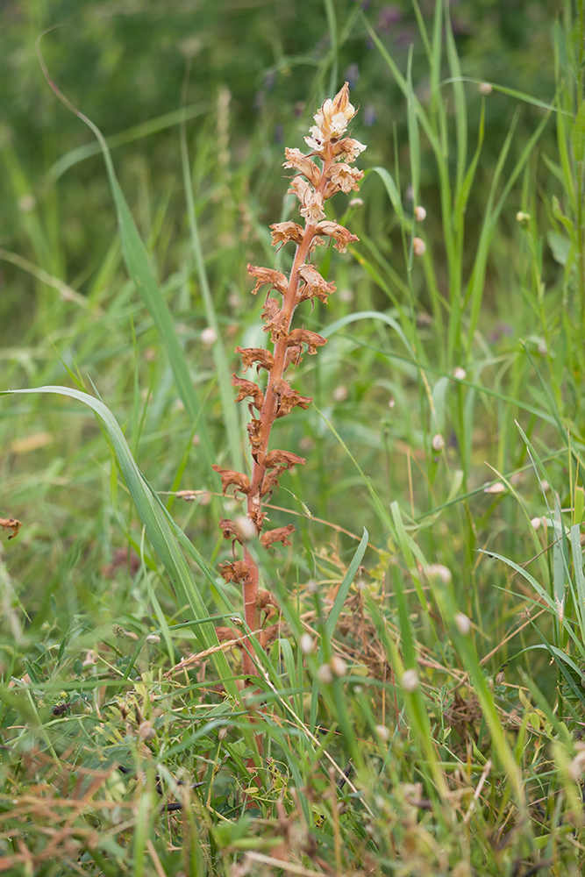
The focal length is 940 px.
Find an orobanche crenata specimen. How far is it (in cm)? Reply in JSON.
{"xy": [288, 341], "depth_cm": 58.0}
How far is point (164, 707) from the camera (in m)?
0.56
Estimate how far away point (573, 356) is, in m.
0.77
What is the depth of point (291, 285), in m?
0.56
